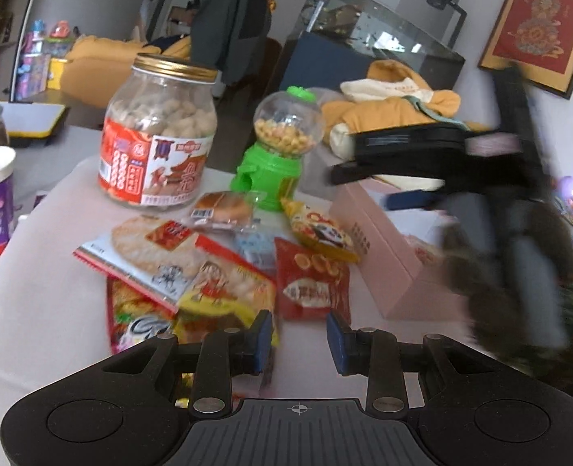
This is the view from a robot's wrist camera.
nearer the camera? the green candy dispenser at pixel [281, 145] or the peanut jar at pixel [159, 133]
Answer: the peanut jar
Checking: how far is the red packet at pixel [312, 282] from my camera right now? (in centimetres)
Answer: 24.3 cm
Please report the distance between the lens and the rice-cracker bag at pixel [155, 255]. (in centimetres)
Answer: 19.4 cm
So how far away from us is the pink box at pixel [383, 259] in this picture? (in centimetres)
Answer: 29.3 cm
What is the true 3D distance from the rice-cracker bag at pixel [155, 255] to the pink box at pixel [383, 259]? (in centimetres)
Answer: 21.1 cm
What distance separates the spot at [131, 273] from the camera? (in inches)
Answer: 6.8 in
